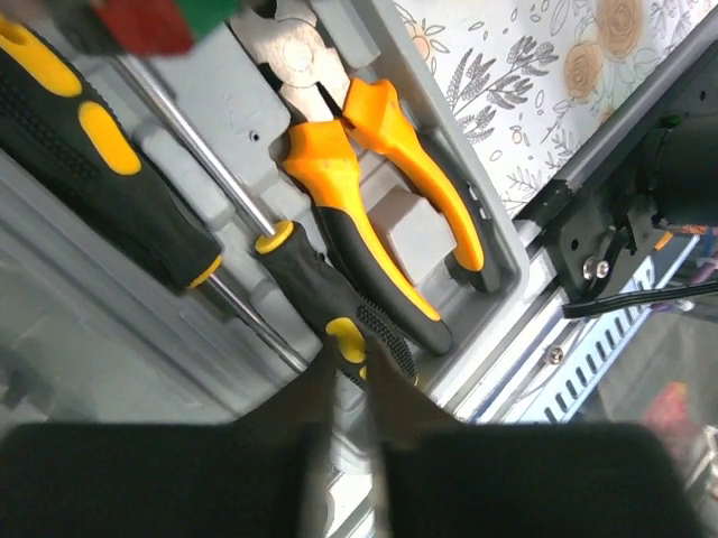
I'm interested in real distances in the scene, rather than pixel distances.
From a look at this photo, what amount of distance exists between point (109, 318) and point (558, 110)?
0.218 m

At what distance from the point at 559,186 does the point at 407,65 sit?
0.129m

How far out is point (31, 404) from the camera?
127 millimetres

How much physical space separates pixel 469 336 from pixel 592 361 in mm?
145

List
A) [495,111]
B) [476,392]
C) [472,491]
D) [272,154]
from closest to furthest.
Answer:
[472,491]
[272,154]
[495,111]
[476,392]

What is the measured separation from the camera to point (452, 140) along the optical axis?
0.156m

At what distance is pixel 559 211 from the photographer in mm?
231

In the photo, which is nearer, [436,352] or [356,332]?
[356,332]

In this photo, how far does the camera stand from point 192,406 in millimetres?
146

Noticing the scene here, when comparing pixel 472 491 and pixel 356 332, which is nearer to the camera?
pixel 472 491

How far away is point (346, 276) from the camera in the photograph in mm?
144

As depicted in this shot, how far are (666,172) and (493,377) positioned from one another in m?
0.147

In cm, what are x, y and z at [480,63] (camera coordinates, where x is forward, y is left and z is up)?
(19.0, -5.2, 9.3)

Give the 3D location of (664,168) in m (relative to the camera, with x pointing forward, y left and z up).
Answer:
(0.236, -0.166, 0.058)

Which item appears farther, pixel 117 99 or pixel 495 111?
pixel 495 111

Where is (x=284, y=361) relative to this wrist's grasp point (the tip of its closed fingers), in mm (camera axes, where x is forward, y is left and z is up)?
(2, 23, -12)

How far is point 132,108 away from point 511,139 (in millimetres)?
163

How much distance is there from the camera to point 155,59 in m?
0.108

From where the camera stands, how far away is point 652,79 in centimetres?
24.9

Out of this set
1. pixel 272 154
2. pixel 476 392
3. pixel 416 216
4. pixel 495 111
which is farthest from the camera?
pixel 476 392

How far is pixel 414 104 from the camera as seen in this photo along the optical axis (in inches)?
5.94

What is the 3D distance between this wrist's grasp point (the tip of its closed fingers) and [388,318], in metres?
0.014

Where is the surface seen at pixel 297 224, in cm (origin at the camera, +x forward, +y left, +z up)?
(13.1, 1.9, 1.5)

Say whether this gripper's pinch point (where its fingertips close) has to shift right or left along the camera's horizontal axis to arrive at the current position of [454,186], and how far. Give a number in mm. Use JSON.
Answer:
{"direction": "right", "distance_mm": 37}

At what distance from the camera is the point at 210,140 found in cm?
11.7

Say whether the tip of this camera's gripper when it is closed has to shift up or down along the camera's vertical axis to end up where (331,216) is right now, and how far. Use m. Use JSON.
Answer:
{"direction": "up", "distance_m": 0.036}

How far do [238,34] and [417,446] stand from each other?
0.370ft
